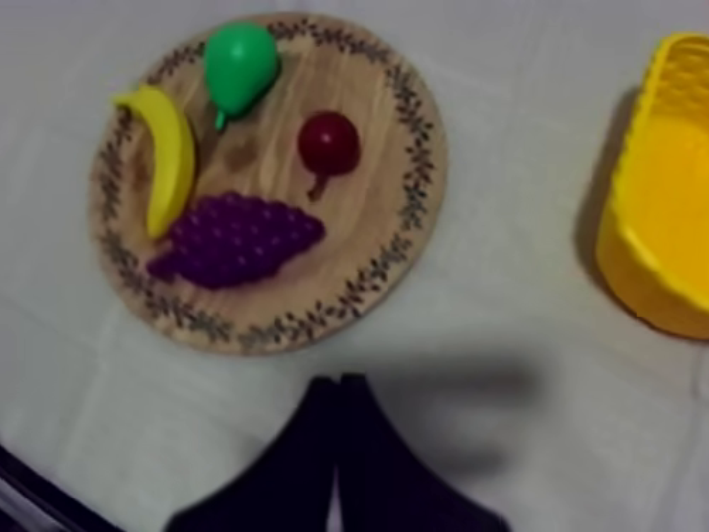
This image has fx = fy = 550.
Q1. By how much does the camera's distance to the spot at x=176, y=48 exceed its distance to the spot at x=391, y=256? A rough figure will do.
A1. I'd say 7 cm.

Q2. Is the camera more than 78 cm away from the spot at x=167, y=307?
A2. no

Q3. Quick one: depth of the spot at x=170, y=85? A rough figure will do.
A3. Roughly 47 cm.

Q4. From where this photo was taken, how far away is the spot at x=249, y=147? A rough figure will do.
A4. Somewhere near 46 cm.

Q5. How far into the scene is the spot at x=154, y=463, counting from the camera? A rough figure will do.
A5. Estimated at 39 cm.

Q6. Distance from camera to the spot at x=245, y=351: does it exceed 17 cm?
A6. yes

